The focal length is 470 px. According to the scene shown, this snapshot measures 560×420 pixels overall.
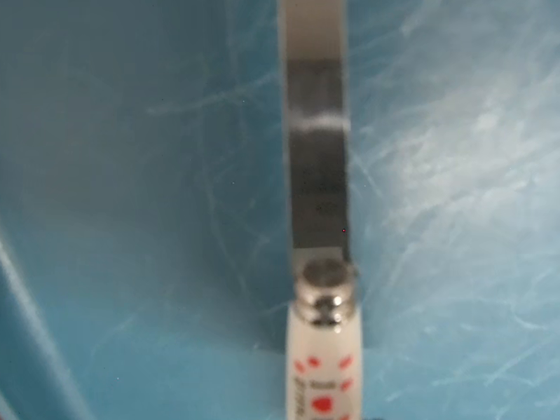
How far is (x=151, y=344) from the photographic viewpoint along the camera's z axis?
0.114 metres

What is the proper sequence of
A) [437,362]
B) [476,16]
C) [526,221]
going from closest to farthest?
[476,16]
[526,221]
[437,362]

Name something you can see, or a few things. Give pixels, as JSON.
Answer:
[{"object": "held fork", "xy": [317, 104]}]

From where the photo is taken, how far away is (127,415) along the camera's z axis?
5.26 inches

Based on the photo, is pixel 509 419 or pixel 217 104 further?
pixel 509 419

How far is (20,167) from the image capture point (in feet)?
0.277

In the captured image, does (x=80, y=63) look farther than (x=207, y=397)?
No

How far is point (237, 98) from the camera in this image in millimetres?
73

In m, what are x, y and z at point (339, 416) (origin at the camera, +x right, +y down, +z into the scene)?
(0.011, 0.033, 0.085)

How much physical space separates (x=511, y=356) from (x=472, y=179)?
53 mm

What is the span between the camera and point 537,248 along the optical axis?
0.291ft

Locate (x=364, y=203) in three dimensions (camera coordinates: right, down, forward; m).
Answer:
(0.016, -0.001, 0.085)

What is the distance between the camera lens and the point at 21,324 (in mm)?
110

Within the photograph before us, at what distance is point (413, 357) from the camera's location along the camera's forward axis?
0.368ft

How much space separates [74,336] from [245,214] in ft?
0.172

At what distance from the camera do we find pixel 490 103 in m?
0.070

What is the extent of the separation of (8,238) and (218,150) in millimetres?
46

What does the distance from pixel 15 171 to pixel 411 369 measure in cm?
9.3
